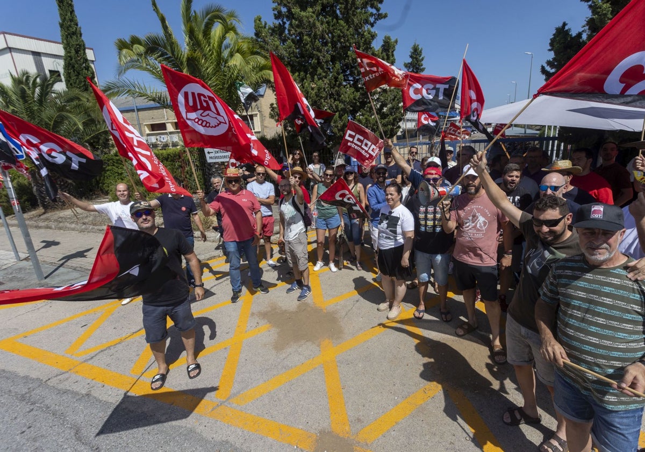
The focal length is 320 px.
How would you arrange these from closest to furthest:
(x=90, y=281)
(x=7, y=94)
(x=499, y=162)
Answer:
1. (x=90, y=281)
2. (x=499, y=162)
3. (x=7, y=94)

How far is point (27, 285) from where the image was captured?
6496 millimetres

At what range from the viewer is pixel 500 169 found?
5.64 m

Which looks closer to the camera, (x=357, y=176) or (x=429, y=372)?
(x=429, y=372)

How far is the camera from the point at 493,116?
24.9 feet

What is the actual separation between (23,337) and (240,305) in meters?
3.17

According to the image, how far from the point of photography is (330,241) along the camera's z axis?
6.19m

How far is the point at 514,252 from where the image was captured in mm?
3920

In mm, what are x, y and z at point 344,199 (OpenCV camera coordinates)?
(345, -411, 4949)

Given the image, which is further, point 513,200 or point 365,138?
point 365,138

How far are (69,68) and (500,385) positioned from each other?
24.4 meters

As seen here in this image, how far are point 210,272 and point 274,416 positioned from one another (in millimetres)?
4136

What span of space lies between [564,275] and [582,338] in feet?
1.20

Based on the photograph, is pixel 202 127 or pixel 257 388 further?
pixel 202 127

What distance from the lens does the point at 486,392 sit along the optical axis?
311 cm

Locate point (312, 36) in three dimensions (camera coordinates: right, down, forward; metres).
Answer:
(-0.36, -6.81, 11.51)

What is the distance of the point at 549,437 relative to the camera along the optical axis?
8.47ft

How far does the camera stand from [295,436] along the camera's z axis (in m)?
2.82

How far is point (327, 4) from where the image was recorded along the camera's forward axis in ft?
38.1

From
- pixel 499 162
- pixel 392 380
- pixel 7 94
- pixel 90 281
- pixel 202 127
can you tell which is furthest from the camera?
pixel 7 94

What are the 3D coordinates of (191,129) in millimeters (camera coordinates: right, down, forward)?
(-1905, -1404, 4660)

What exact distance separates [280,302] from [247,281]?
3.87 feet

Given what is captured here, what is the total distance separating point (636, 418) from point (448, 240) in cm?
235
